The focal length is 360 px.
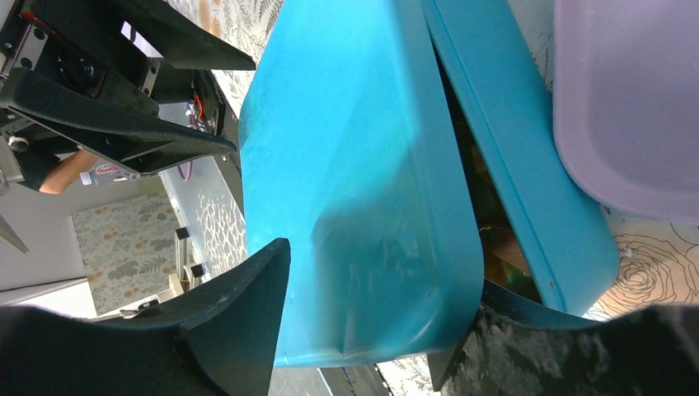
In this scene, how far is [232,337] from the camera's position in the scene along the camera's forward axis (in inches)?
3.13

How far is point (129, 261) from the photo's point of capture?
6.650 ft

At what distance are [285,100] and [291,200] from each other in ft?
0.175

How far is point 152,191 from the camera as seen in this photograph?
2365 mm

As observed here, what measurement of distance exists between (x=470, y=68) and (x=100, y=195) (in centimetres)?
269.2

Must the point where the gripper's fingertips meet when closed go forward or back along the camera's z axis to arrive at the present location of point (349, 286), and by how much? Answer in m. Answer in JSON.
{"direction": "back", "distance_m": 0.030}

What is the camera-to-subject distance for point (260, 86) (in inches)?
8.88

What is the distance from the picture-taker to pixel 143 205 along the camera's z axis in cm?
227.9

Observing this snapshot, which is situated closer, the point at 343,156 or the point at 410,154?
the point at 410,154

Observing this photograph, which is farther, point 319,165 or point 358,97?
point 319,165

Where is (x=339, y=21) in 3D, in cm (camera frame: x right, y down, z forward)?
(-0.5, -6.9, 13.5)

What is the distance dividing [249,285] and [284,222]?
86 mm

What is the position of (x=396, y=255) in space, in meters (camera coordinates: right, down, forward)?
(0.012, 0.015, 0.099)

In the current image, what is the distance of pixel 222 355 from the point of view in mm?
75

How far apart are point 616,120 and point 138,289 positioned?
2.276 meters

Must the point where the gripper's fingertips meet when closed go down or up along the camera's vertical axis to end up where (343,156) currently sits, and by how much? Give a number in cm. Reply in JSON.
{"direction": "up", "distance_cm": 3.5}

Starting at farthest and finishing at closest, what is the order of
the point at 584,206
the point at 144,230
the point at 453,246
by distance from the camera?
the point at 144,230 → the point at 584,206 → the point at 453,246

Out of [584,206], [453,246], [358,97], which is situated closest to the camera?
[453,246]

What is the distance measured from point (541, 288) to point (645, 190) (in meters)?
0.062

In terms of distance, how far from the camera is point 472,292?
0.082 metres

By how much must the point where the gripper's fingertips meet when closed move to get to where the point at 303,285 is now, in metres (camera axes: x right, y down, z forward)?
(-0.020, 0.018, 0.004)

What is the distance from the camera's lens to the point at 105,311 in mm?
1844

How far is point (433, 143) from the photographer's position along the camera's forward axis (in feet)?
0.310

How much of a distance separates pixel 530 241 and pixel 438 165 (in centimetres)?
5.3

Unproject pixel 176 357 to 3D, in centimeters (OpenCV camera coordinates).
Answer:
(-2.8, 2.5, 5.6)

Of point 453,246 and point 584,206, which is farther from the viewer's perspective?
point 584,206

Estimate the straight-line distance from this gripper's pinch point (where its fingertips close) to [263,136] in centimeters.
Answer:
10.3
